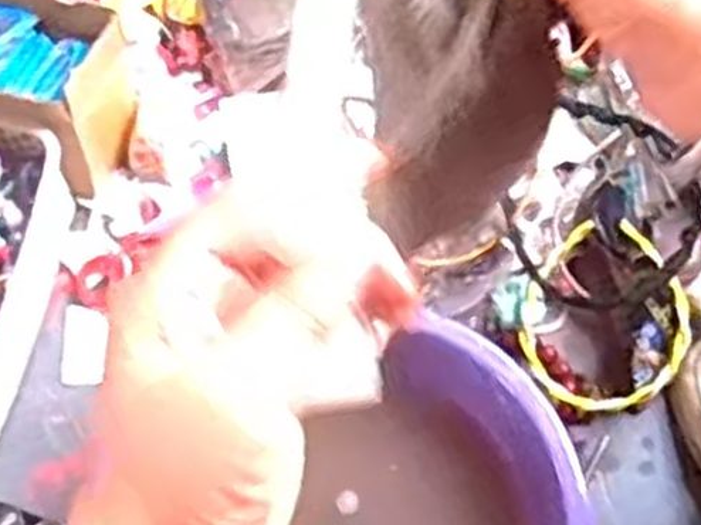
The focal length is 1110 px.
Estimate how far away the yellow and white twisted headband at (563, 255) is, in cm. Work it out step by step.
Edge pixels: (590, 218), (590, 415)
True span ~ 14.0 cm
Span in the image = 415 - 218 = 197 px
Distance from the camera = focal length * true span / span in the image = 1110 * 14.0 / 197 = 78.9 cm
